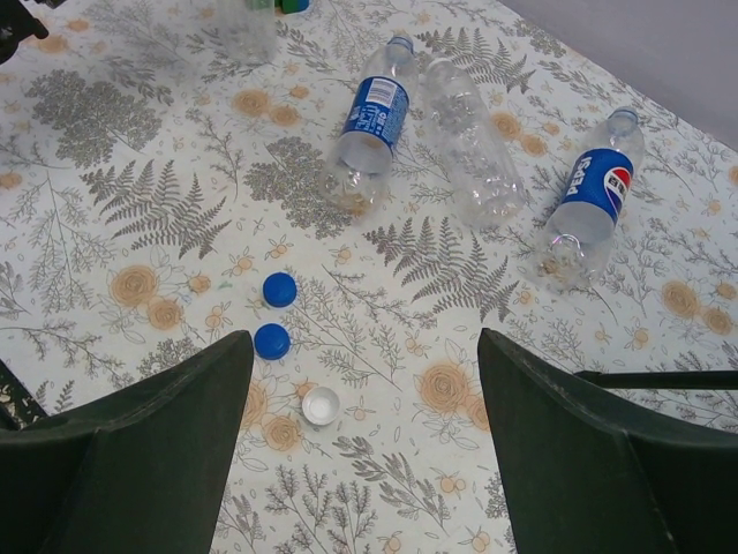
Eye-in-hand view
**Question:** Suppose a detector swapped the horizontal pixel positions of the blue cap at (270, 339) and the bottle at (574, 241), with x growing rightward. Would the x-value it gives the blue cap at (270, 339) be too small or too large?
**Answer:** too large

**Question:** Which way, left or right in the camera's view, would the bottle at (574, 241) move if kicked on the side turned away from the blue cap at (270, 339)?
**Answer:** left

